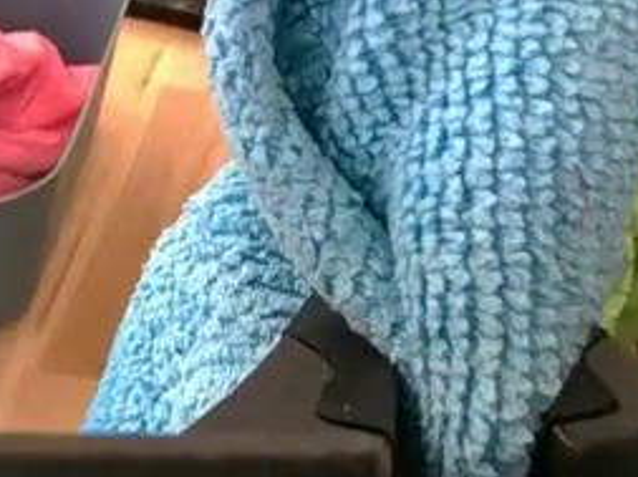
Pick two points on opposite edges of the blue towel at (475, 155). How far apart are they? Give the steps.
Physical size ~ 4.4 cm
Edge pixels: (209, 67), (628, 206)
Size in the image = sqrt((628 - 209)**2 + (206 - 67)**2) = 441 px
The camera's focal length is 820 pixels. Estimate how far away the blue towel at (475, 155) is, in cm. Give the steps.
Distance from the camera = focal length * physical size / size in the image = 820 * 4.4 / 441 = 8.2 cm
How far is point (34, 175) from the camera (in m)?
0.50
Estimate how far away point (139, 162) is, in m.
0.60
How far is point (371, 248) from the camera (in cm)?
8.1
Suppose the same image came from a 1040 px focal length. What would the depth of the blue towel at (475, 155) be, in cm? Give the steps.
Distance from the camera = focal length * physical size / size in the image = 1040 * 4.4 / 441 = 10.4 cm
